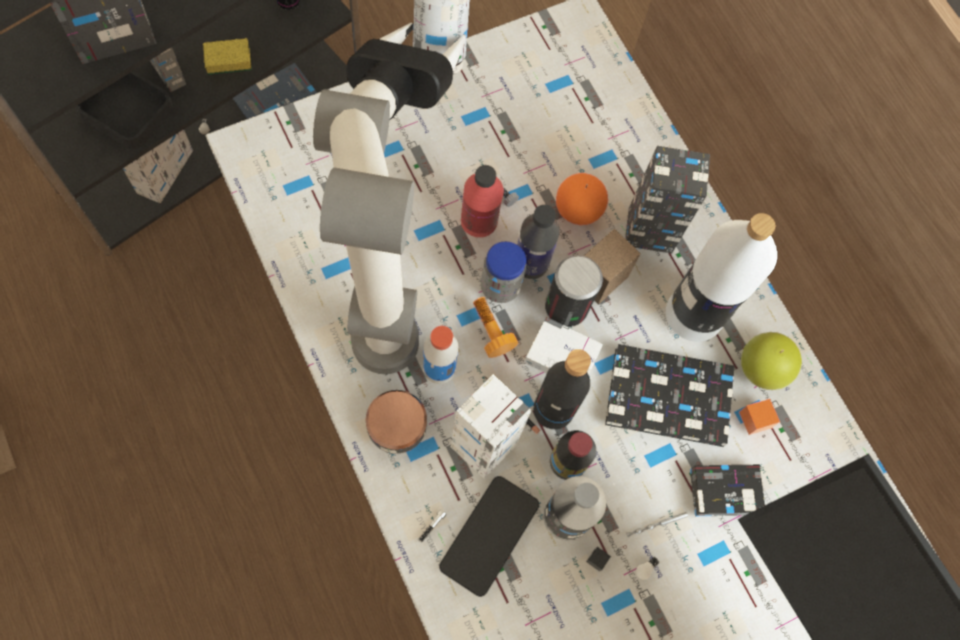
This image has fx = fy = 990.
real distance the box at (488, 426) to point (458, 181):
0.48 metres.
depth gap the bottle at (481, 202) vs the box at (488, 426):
0.20 metres.
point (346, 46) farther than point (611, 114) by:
1.02 metres.
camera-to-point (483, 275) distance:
1.42 metres.
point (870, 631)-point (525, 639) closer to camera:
Point (870, 631).
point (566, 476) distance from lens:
1.36 metres.
